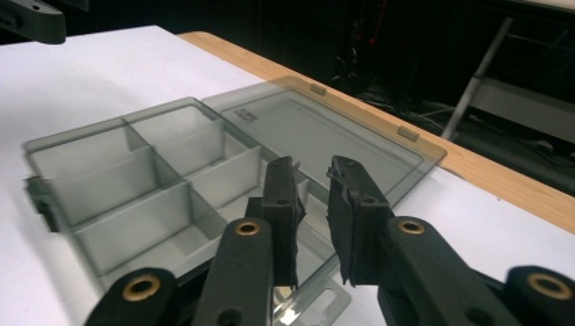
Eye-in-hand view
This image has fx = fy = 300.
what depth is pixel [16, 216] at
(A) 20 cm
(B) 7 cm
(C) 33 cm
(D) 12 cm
(A)
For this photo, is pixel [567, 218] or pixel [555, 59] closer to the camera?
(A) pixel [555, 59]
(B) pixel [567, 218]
(B)
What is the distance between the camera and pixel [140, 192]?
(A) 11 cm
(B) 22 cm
(B)
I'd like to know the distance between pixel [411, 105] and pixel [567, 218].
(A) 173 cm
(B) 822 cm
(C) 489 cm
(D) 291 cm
(A)
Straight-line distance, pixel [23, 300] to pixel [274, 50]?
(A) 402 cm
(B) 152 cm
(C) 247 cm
(B)
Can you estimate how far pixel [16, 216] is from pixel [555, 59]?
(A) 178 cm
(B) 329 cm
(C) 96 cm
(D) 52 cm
(A)
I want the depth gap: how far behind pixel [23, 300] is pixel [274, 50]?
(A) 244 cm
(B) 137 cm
(B)
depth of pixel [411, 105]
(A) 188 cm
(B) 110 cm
(A)
